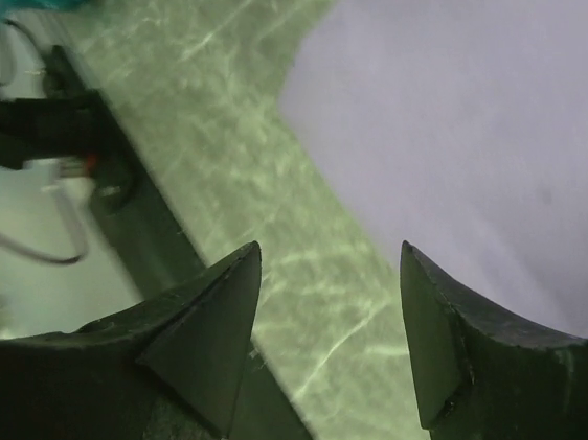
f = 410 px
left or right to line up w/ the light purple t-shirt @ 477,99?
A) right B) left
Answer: A) right
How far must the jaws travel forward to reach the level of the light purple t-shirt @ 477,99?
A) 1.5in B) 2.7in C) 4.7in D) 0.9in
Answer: C) 4.7in
